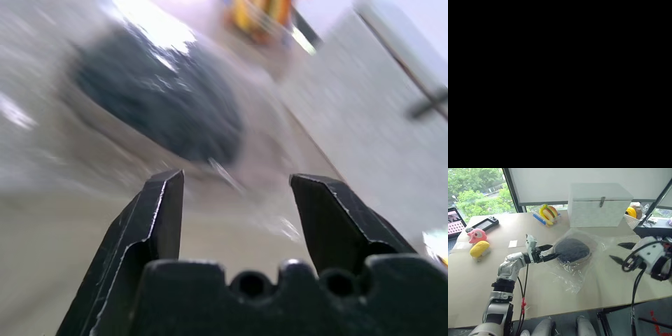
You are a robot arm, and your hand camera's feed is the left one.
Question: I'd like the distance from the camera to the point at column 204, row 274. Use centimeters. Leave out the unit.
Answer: 5.8

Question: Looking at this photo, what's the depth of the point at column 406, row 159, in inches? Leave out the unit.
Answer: 12.6

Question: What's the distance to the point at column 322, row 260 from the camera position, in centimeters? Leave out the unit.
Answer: 8.3

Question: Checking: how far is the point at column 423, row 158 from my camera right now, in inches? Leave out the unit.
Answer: 12.1

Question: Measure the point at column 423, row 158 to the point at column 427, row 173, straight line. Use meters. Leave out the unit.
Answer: 0.018

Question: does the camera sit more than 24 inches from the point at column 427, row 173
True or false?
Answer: false

